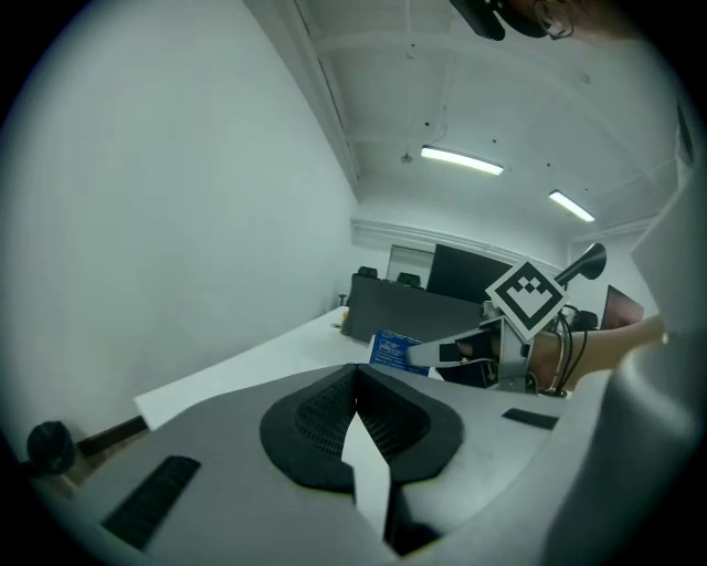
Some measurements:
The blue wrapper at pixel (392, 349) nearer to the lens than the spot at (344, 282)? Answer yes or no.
Yes.

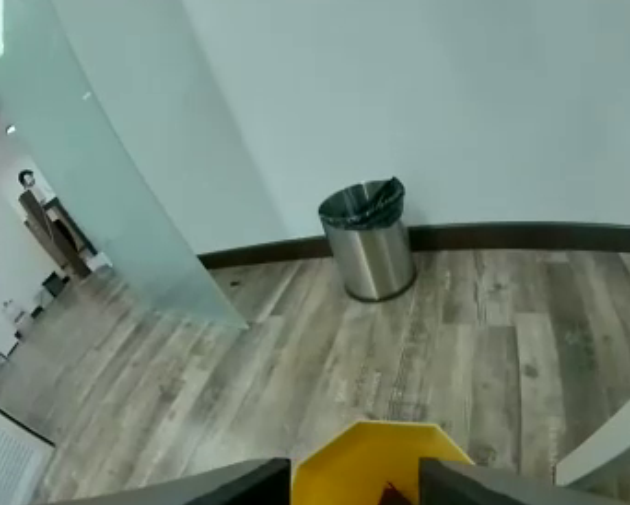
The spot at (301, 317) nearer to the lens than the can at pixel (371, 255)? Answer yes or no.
No.

